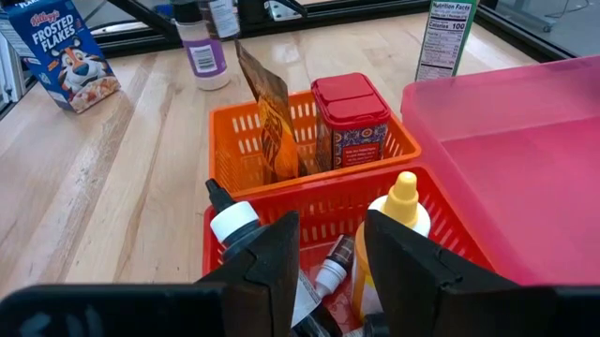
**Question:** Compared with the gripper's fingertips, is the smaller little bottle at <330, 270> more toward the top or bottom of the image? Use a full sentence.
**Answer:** The smaller little bottle at <330, 270> is closer to the bottom edge than the gripper's fingertips.

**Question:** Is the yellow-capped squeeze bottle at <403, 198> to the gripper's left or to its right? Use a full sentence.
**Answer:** In this image, the yellow-capped squeeze bottle at <403, 198> sits on the gripper's right.

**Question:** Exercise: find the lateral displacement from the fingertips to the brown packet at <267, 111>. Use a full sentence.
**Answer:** The left/right gap between the gripper fingers and the brown packet at <267, 111> measures 3.4 centimetres left.

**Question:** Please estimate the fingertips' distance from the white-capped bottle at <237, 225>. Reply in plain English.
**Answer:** Straight-line range from the fingertips to the white-capped bottle at <237, 225>: 7.1 centimetres.

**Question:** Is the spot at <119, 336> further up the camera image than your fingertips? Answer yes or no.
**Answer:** No.

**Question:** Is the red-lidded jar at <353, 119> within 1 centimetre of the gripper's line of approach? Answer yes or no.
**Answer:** No.

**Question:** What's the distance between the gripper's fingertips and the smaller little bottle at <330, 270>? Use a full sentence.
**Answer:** The distance separating the smaller little bottle at <330, 270> from the fingertips is 10.2 centimetres.

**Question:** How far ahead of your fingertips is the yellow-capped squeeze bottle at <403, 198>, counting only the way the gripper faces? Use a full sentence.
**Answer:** Depth-wise, along the approach, the yellow-capped squeeze bottle at <403, 198> lies in front of the fingers by 1.2 centimetres.

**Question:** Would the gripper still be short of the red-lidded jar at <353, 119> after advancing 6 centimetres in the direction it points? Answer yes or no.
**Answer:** Yes.

